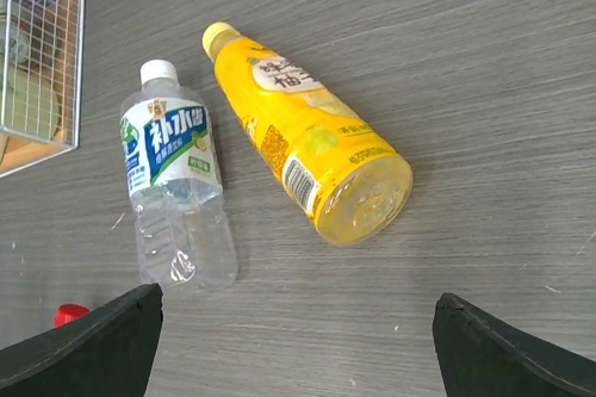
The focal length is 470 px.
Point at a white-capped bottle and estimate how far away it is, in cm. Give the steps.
Location: (186, 249)
Opposite edges: (128, 181), (216, 169)
Apparent span = sqrt((216 - 128)^2 + (181 - 169)^2) = 89 px
Actual span: about 6.9 cm
Depth = focal length * actual span / apparent span = 470 * 6.9 / 89 = 36.4 cm
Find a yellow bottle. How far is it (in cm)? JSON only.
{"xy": [347, 178], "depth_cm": 25.5}
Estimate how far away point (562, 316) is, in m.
0.254
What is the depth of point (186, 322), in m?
0.406
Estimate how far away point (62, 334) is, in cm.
10.1
